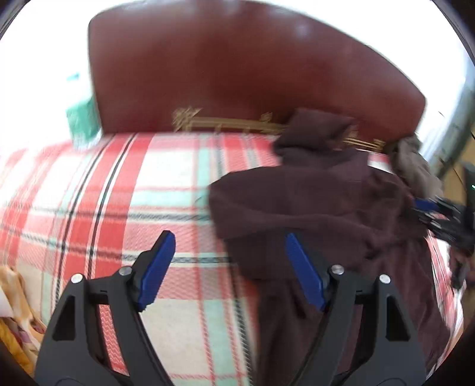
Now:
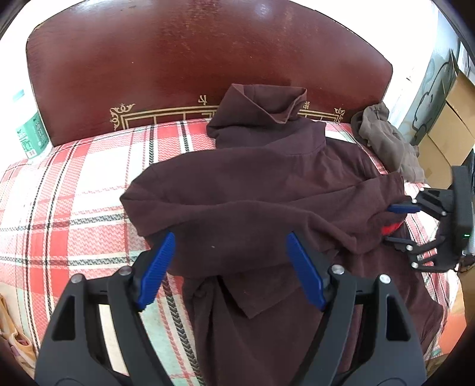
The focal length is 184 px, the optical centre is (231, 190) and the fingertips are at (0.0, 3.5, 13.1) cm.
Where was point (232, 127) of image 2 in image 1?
[295, 148]
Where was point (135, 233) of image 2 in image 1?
[206, 236]
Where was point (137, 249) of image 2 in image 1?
[206, 251]
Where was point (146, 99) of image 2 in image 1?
[209, 107]
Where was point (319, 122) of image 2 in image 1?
[364, 152]
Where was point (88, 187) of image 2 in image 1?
[150, 183]
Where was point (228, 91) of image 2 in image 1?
[295, 114]
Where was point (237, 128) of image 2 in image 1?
[298, 149]
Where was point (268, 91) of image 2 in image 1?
[324, 117]
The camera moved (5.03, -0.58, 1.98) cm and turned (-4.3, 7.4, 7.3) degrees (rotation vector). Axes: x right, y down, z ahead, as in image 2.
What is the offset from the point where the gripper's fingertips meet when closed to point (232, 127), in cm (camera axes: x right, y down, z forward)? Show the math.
Same point in image 1: (295, 148)
Lens distortion: too large to triangulate
Depth ≈ 24.8 cm
Right of the camera ≈ 0.2 cm
Down from the camera ≈ -8.9 cm
From the fingertips = (right, down, depth) − fingertips = (0.2, -8.9, 24.8) − (0.0, 3.5, 13.1) = (0.2, -12.4, 11.7) cm
Between the fingers? no
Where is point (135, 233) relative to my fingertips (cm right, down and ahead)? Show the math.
Same point in image 1: (206, 236)
Lens distortion: too large to triangulate
Depth ≈ 15.9 cm
Right of the camera ≈ -9.4 cm
Down from the camera ≈ 4.2 cm
From the fingertips = (right, down, depth) − fingertips = (-9.4, 4.2, 15.9) − (0.0, 3.5, 13.1) = (-9.4, 0.7, 2.8) cm
Between the fingers? no
